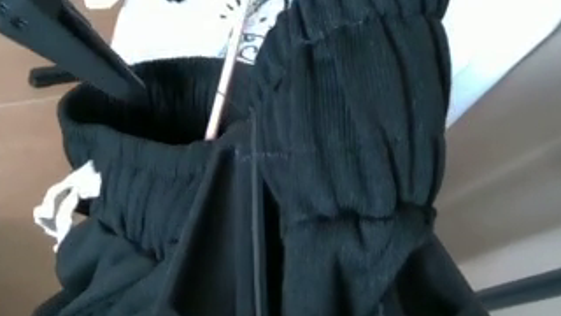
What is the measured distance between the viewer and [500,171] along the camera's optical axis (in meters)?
0.763

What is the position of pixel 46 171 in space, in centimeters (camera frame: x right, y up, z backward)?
(-51.3, -2.9, -121.3)

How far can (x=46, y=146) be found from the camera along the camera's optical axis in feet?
4.053

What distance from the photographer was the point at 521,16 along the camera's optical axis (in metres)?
0.623

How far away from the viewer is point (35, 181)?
1.195m

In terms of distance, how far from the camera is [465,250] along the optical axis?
2.776 ft

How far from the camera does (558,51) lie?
25.82 inches

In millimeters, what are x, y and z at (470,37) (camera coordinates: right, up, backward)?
(218, 138, -659)

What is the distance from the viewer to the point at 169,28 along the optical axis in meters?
0.811

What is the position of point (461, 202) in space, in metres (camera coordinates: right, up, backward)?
(0.265, -0.066, -0.836)

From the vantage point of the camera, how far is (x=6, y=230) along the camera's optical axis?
113.2 centimetres

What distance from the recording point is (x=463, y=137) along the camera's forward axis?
2.684ft
